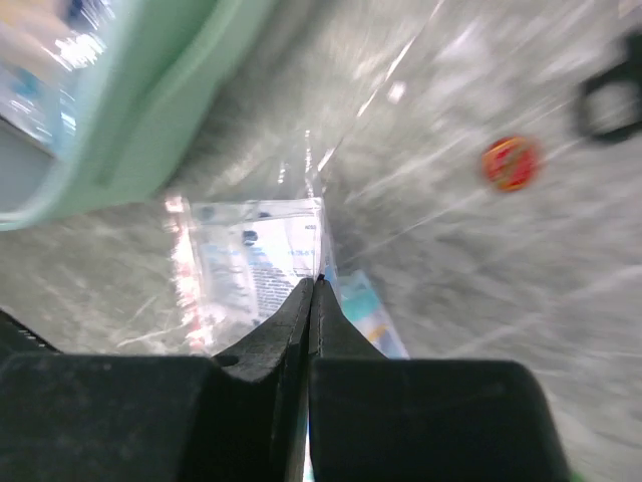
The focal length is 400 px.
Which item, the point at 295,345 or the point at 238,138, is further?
the point at 238,138

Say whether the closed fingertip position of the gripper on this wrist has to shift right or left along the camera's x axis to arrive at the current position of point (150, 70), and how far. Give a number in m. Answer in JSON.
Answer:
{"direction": "left", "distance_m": 0.058}

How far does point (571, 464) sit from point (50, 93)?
0.351 metres

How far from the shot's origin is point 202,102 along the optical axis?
0.614ft

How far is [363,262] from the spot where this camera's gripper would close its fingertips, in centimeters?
7.2

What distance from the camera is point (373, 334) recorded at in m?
0.219

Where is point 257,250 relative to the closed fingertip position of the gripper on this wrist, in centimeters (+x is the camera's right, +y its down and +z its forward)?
(-2.7, -1.3, 3.3)

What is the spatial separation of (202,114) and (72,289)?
0.143m

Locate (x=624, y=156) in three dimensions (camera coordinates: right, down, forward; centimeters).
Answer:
(14.1, -3.9, 18.6)

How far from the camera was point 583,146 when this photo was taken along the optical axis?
7.38 inches

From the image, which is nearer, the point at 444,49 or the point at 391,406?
the point at 391,406

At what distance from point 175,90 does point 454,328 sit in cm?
18.1

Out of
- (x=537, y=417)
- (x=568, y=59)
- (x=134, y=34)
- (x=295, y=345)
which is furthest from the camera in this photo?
(x=568, y=59)

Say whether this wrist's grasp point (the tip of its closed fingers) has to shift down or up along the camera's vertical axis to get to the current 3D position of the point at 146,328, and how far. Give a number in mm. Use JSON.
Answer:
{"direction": "down", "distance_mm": 38}

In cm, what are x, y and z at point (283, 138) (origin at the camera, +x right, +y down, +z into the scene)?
(-2.3, -5.2, 20.5)

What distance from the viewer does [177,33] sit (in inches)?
5.48

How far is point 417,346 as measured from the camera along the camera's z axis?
0.739 feet

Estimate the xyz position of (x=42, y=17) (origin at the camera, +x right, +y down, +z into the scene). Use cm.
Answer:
(-13.5, -10.5, 18.5)

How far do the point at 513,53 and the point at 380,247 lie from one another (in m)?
0.112

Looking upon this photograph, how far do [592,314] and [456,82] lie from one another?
0.141m

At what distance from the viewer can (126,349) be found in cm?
25.2

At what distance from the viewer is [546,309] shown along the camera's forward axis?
210mm

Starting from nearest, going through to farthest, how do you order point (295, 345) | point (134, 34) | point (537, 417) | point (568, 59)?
point (537, 417) < point (295, 345) < point (134, 34) < point (568, 59)

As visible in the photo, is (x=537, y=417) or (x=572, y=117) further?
(x=572, y=117)

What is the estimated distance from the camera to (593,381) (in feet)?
0.712

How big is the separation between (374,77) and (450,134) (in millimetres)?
46

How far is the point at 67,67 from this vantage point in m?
0.189
